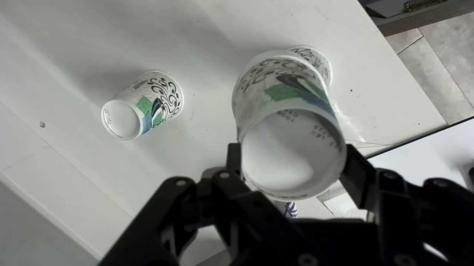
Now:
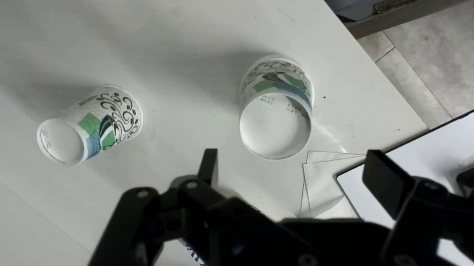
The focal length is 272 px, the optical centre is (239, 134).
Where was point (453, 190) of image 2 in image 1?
[465, 184]
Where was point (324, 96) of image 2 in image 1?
[351, 90]
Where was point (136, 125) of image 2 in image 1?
[178, 107]
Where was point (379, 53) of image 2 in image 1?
[406, 41]
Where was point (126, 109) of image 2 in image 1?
[171, 93]
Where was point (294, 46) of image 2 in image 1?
[327, 43]
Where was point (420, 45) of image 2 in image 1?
[450, 36]
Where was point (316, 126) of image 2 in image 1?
[341, 117]
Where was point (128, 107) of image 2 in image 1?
[172, 91]
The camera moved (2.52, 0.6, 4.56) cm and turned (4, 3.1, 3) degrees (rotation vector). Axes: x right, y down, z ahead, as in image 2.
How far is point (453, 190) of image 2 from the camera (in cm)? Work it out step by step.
In image 1: (465, 184)
Lens distortion: small
With the camera's turn undone = (465, 184) rotated by (-4, -3.1, -3) degrees = (447, 190)
Shift in x = 447 - 453 = -6 px, too small to triangulate
Estimated depth: about 38.4 cm
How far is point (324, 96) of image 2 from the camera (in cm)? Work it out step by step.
In image 1: (351, 90)
Lens distortion: small
With the camera's turn undone = (351, 90) rotated by (-4, -3.1, -3) degrees = (331, 105)
Shift in y = 105 - 96 = 9 px, too small to triangulate
Estimated depth: about 36.6 cm
